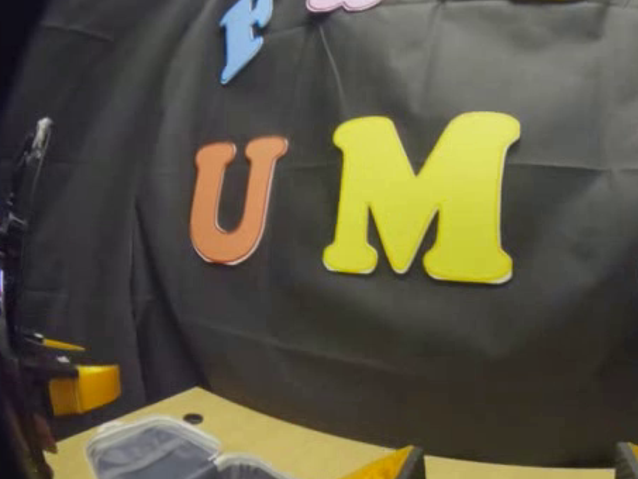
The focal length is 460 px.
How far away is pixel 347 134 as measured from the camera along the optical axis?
36.64 inches

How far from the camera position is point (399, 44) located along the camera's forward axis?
889 millimetres

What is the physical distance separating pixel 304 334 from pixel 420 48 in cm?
70.5

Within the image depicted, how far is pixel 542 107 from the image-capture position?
0.742m

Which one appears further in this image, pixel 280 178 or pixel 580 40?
pixel 280 178

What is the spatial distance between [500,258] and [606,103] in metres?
0.382

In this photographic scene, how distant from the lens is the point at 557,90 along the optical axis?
73.2 cm

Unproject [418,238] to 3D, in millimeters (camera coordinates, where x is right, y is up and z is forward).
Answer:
(184, 3, 837)

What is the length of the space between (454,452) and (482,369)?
0.710 ft

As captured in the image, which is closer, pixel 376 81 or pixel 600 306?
pixel 600 306

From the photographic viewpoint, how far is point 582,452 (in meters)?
0.668

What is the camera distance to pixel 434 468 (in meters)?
0.737

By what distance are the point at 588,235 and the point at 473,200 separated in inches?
8.47

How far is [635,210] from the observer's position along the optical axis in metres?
0.642

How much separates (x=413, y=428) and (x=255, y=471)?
36.3 cm

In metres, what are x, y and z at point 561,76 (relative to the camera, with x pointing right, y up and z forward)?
(0.411, 0.362, 0.729)

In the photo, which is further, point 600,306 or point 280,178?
point 280,178

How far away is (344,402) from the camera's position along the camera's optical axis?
92.0 centimetres

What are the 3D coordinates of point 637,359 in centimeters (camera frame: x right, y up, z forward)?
(53.7, -23.2, 62.9)

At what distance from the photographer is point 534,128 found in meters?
0.746

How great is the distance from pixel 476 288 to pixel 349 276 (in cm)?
25.4
